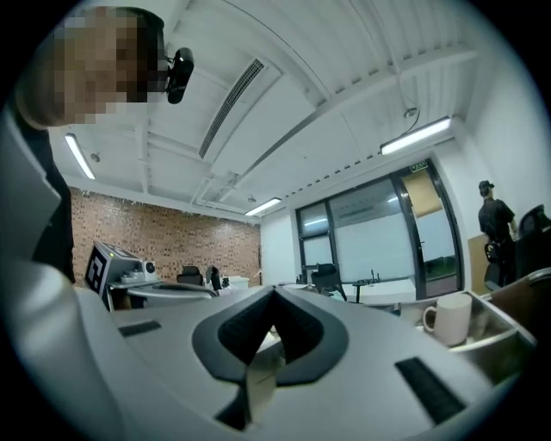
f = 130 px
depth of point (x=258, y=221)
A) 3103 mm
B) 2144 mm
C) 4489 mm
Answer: C
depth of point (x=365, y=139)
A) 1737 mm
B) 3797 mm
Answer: A
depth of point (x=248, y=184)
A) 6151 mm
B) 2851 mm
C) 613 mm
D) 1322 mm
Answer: B
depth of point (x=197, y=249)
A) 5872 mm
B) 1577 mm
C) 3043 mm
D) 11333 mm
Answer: C
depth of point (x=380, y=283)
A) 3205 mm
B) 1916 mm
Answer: B
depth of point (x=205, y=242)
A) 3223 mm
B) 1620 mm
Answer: A
